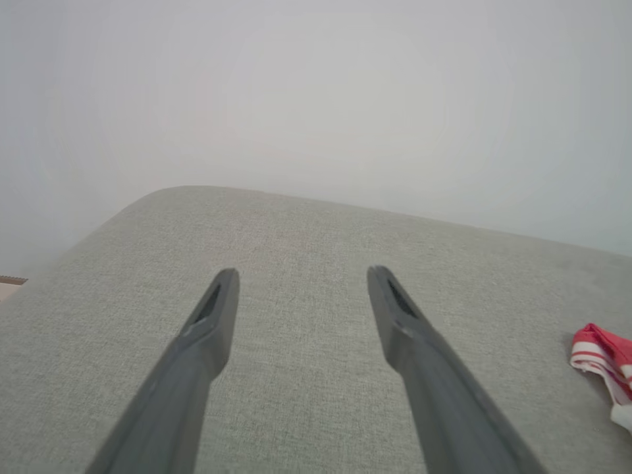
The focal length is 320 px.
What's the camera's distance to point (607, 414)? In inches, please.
8.6 in
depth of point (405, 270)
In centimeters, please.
31.9 cm
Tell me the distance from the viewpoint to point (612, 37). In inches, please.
17.2 in
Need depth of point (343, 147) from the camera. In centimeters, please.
52.5 cm
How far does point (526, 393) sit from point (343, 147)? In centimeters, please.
40.6 cm
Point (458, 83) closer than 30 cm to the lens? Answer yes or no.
No
